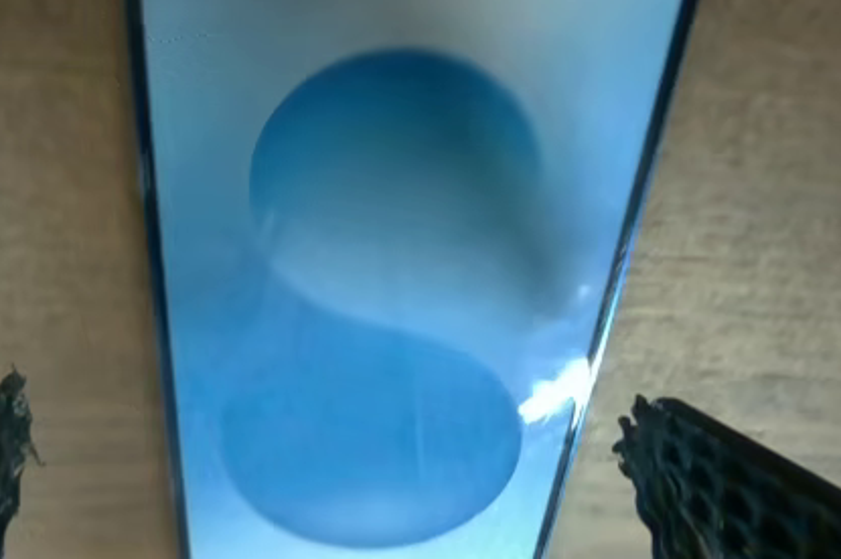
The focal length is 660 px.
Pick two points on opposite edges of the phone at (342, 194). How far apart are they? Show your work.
Real size ≈ 8.3 cm
Endpoints: (144, 194), (643, 194)
Size in pixels = 643 - 144 = 499 px
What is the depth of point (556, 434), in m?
0.13
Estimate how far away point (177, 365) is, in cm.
12.1
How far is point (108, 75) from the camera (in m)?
0.10
